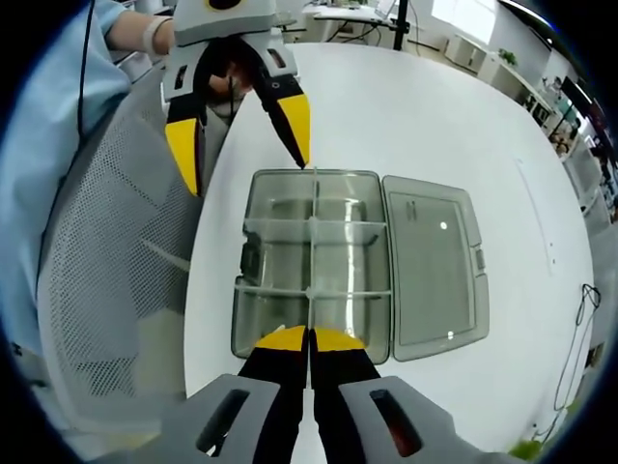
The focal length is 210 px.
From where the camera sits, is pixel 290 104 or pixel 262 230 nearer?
pixel 290 104

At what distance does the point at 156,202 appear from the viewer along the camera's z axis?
0.657 feet

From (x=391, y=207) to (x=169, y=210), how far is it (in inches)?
10.18

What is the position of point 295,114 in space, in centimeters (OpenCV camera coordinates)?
(-0.9, -7.5, 10.9)

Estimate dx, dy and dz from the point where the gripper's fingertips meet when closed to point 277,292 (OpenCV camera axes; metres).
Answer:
(-0.034, -0.011, 0.055)

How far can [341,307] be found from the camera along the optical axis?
0.176 metres

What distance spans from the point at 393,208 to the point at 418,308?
9.3 centimetres

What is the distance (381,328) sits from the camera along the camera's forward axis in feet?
0.470

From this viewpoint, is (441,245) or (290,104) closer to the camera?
(290,104)

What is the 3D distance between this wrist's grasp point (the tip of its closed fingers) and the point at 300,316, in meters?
0.053

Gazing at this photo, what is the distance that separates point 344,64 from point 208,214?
0.452m

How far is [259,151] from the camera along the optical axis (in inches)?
9.80

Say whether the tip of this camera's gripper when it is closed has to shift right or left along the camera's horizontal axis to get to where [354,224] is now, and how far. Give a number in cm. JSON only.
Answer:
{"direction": "right", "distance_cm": 3.0}

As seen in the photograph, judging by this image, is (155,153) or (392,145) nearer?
(155,153)

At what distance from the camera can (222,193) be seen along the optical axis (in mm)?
228

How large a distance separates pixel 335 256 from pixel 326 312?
0.175ft

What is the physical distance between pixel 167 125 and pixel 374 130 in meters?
0.260

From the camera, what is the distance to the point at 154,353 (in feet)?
0.514

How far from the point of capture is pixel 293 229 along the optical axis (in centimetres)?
16.9

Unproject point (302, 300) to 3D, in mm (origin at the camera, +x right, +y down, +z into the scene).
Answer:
(-7, 58, 180)

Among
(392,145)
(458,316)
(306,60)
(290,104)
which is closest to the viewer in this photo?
(290,104)

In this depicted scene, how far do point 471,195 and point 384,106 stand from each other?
0.661ft

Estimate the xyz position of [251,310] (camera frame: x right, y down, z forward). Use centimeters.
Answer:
(-5.4, 6.8, 17.4)

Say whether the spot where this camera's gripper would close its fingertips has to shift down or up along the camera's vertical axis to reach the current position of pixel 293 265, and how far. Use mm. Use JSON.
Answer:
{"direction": "up", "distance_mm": 35}

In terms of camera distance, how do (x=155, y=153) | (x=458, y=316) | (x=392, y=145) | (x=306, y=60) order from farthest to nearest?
1. (x=306, y=60)
2. (x=392, y=145)
3. (x=155, y=153)
4. (x=458, y=316)

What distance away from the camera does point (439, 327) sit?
5.55 inches

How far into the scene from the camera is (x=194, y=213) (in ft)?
0.814
